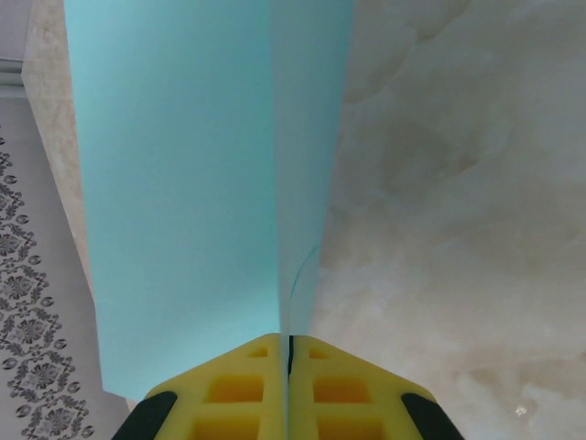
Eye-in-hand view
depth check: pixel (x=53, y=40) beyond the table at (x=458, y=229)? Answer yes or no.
Yes.
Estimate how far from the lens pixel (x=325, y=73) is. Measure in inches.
5.7in.
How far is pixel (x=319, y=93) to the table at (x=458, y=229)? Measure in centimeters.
7.5cm.
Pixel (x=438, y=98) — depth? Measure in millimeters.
119mm.
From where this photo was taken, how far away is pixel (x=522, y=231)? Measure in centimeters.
11.0cm.
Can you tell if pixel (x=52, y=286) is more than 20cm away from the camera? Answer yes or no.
Yes.
